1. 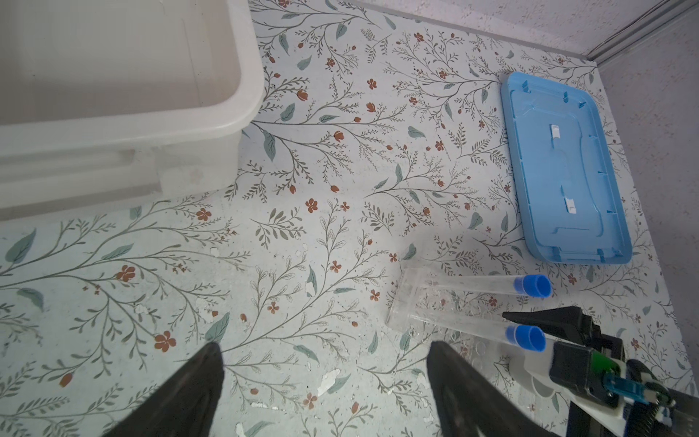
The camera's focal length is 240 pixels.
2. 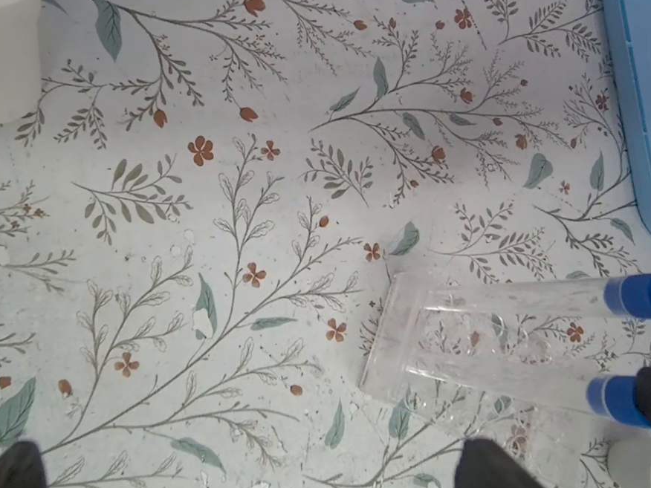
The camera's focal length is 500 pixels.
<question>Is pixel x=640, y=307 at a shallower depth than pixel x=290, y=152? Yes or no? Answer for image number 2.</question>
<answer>yes</answer>
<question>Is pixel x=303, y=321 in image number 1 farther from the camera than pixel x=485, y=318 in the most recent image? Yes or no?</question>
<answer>no</answer>
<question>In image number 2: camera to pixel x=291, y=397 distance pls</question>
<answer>31.2 cm</answer>
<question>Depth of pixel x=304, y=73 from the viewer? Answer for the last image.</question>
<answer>33.4 cm</answer>
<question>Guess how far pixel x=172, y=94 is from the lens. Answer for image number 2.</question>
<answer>29.5 cm</answer>
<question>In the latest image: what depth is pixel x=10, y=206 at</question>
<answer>25.4 cm</answer>
